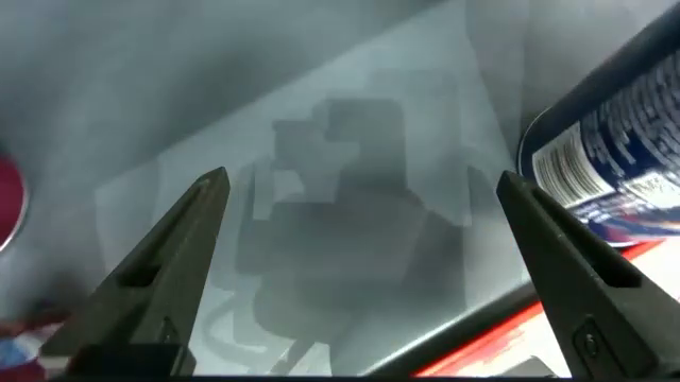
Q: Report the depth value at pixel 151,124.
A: Around 18.0 centimeters
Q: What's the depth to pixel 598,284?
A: Around 7.9 centimeters
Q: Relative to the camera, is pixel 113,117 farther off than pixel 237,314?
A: Yep
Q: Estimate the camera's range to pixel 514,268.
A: Around 14.3 centimeters
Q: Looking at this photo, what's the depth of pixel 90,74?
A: Around 19.1 centimeters
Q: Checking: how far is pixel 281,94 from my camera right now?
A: Around 17.6 centimeters
